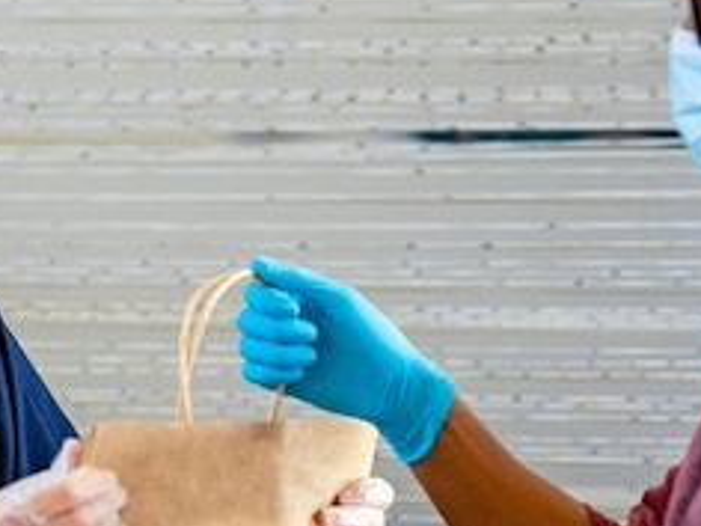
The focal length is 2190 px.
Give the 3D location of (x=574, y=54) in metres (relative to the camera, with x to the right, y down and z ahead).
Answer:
(0.34, -0.31, 3.34)

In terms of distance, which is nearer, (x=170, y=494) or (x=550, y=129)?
(x=170, y=494)

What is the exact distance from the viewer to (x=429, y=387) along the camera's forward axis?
1.85 meters

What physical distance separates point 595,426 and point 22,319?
0.94 meters

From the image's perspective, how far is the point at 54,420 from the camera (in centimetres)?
209

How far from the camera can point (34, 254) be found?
3.54m

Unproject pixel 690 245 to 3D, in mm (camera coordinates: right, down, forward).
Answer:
(511, -26, 3311)

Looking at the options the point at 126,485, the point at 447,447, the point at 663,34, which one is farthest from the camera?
the point at 663,34

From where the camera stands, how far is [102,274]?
351 cm

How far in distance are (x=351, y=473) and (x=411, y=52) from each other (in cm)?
175

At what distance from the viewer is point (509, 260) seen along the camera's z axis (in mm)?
3377

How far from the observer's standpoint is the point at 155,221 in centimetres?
350

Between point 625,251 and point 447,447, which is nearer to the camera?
point 447,447

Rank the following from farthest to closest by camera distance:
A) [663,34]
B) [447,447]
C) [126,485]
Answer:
[663,34], [447,447], [126,485]

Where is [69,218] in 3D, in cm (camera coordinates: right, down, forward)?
(-45, -7, 353)

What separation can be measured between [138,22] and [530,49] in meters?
0.63

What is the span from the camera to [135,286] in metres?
3.50

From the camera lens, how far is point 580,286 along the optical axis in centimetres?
335

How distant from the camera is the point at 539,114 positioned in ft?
11.0

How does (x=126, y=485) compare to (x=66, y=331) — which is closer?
(x=126, y=485)

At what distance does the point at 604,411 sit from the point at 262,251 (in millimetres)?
591

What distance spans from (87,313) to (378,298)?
1.58 ft

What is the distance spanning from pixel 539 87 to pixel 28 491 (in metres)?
1.94
